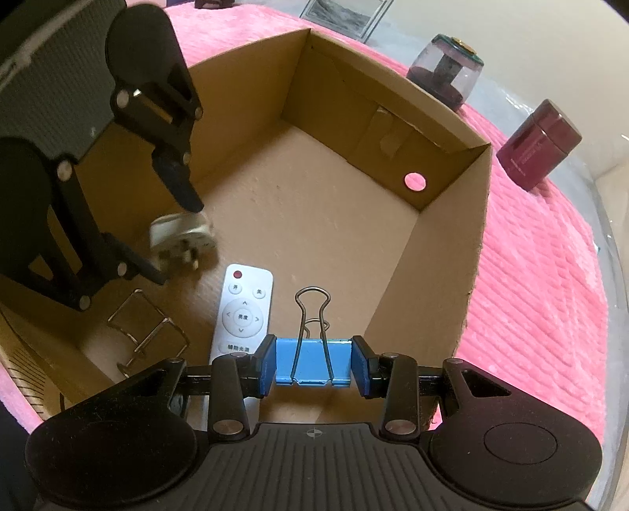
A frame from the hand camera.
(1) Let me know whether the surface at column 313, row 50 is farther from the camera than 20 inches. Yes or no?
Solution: No.
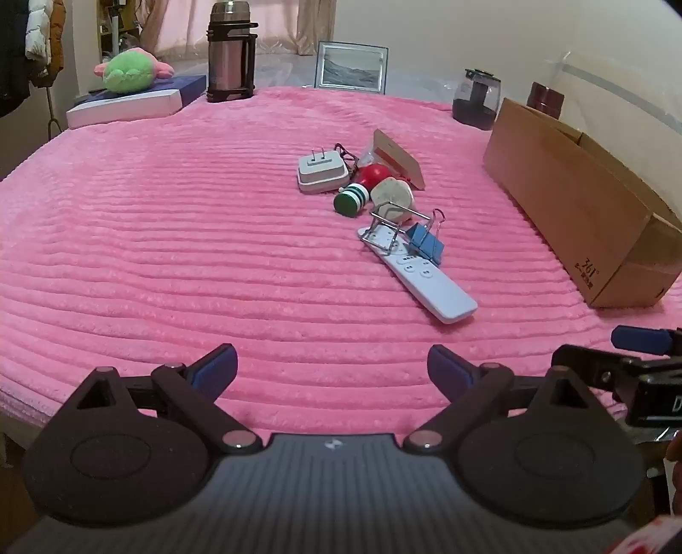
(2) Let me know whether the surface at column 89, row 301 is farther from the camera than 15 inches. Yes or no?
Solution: No.
